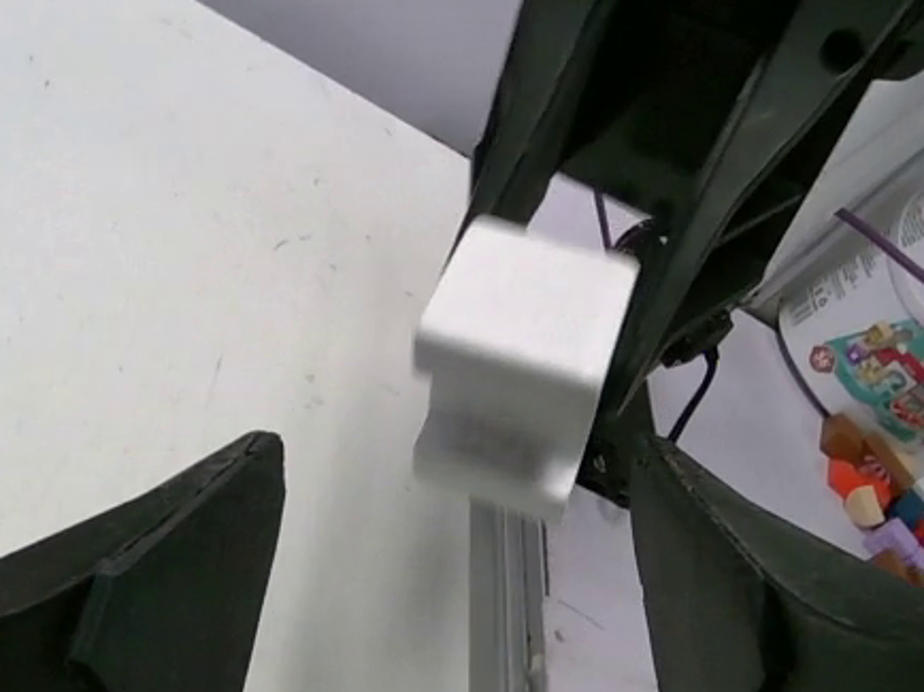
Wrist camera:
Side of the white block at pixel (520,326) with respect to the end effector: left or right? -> Right.
